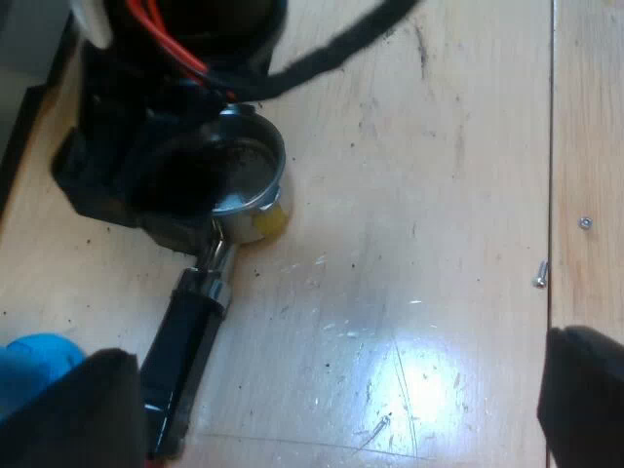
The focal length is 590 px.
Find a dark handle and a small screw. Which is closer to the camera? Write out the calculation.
Dark handle: pixel (172, 370), depth ≈ 25.8 cm
Small screw: pixel (586, 223), depth ≈ 29.4 cm
Compare the depths: 25.8 < 29.4
Closer: dark handle
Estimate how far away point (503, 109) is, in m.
0.320
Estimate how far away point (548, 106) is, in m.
0.318
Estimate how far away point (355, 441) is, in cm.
26.6
